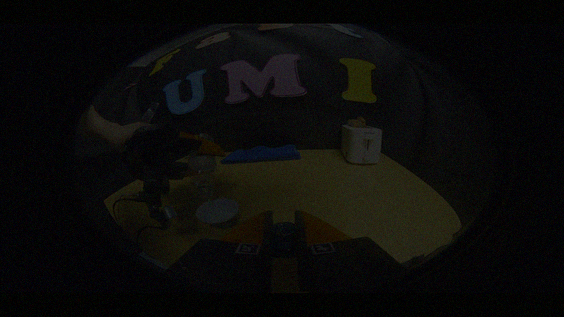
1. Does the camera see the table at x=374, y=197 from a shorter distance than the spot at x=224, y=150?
Yes
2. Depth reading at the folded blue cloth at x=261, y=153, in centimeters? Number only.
63.2
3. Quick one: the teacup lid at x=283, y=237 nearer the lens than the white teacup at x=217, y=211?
Yes
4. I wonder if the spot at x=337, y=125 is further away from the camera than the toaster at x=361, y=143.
Yes
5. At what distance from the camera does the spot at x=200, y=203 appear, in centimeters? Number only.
31.3
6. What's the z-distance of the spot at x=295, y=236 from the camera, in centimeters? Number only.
9.9
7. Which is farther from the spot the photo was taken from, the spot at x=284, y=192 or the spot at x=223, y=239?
spot at x=284, y=192
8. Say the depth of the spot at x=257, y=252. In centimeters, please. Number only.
6.4
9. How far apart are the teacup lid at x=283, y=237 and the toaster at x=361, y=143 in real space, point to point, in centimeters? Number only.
44.3
